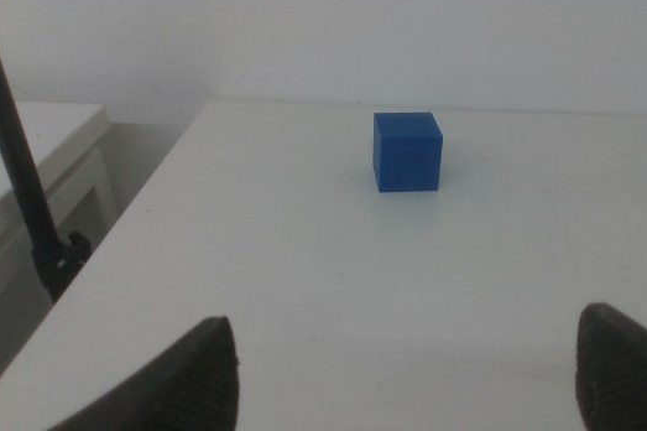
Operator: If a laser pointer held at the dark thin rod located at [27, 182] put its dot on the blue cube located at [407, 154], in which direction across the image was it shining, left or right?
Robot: right
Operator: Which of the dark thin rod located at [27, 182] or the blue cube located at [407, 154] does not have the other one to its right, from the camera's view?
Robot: the blue cube
